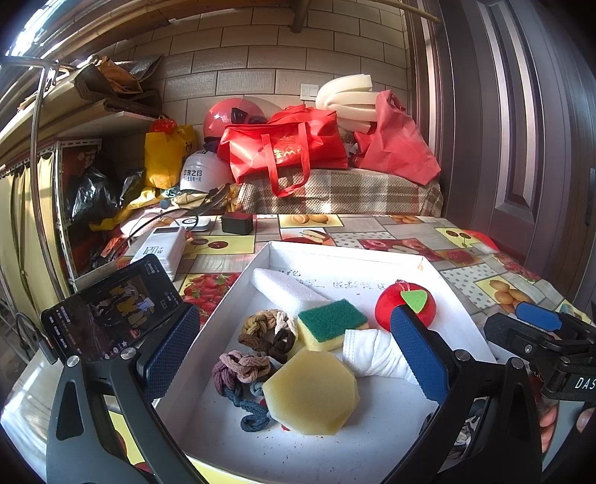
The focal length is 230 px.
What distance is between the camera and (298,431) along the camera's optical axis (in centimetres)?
11.1

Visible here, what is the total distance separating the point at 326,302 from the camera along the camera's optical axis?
0.753 ft

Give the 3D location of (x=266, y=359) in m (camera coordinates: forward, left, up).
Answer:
(0.154, 0.021, -0.085)

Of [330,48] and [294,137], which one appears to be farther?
[330,48]

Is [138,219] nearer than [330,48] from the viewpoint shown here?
Yes

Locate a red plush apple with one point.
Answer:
(408,300)

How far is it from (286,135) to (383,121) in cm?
32.7

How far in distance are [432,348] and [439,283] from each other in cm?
23.1

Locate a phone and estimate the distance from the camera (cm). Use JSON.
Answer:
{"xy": [108, 317], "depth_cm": 15.7}

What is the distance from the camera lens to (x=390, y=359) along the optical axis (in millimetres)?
162

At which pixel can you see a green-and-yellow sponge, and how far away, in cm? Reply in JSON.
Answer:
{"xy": [332, 323], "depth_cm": 19.8}

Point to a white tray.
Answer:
(373, 443)

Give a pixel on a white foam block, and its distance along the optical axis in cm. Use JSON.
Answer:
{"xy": [283, 289], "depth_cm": 23.6}

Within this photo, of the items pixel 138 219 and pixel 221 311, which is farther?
pixel 138 219

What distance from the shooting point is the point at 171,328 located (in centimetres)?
8.0

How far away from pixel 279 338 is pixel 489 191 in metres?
0.975

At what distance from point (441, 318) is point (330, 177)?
1.877ft

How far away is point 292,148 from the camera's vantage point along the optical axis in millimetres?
650

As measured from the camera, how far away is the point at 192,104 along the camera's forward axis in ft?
2.780

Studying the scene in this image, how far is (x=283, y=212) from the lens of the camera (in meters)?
0.746

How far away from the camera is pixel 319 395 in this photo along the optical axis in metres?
0.123

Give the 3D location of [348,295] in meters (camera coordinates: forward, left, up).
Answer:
(0.289, -0.069, -0.067)

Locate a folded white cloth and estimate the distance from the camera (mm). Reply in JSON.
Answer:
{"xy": [373, 352], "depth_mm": 164}
